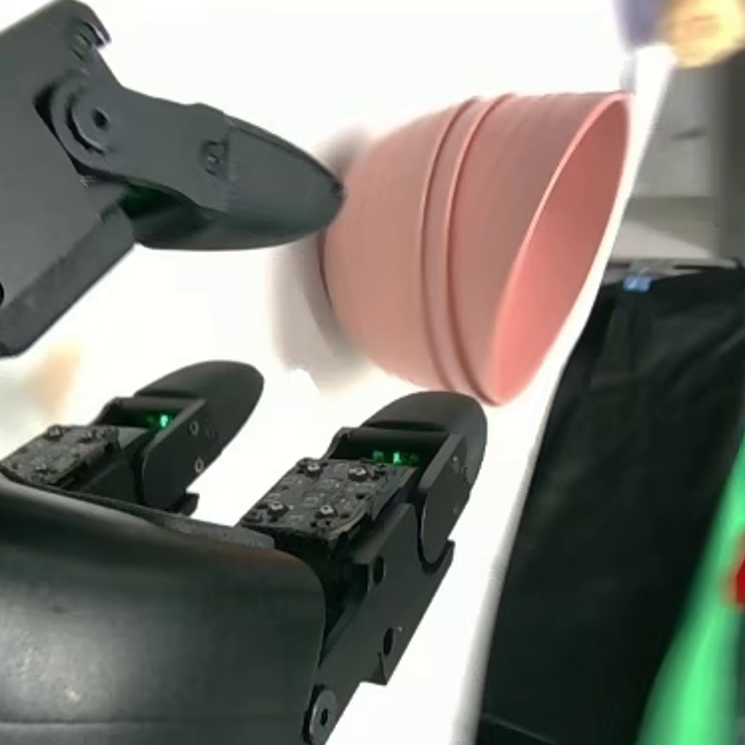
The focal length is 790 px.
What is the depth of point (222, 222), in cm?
11.5
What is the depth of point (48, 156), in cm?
8.8
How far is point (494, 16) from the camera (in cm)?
48.7
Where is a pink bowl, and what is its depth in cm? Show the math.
Position in the image: (538, 190)
Edge pixels: (494, 402), (556, 96)
Size in the image = √((556 - 494)² + (402 - 96)²) = 312 px
True size ≈ 11.2 cm
Depth = focal length × true size / size in the image = 790 × 11.2 / 312 = 28.4 cm
